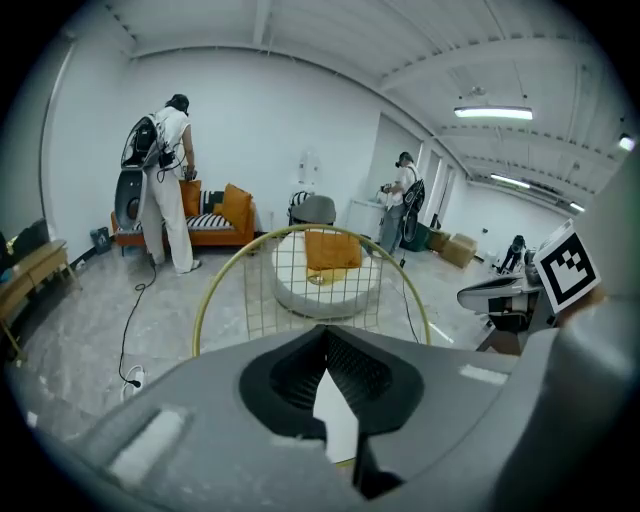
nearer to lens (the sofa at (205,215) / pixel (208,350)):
Pixel (208,350).
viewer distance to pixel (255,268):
4.7 feet.
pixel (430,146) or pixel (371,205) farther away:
Pixel (430,146).
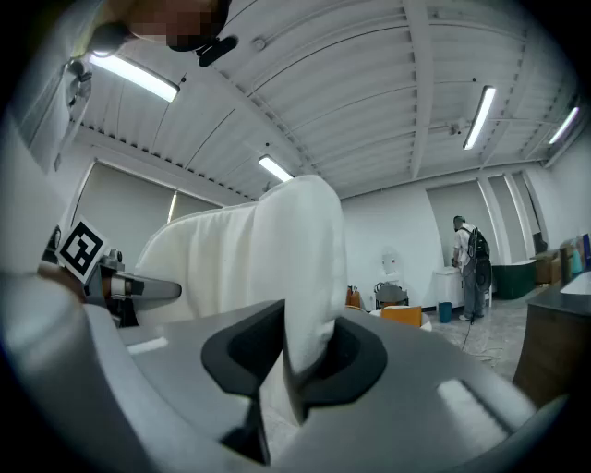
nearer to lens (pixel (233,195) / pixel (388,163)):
Pixel (388,163).
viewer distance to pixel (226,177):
8.5 feet.
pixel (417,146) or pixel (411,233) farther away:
Pixel (411,233).
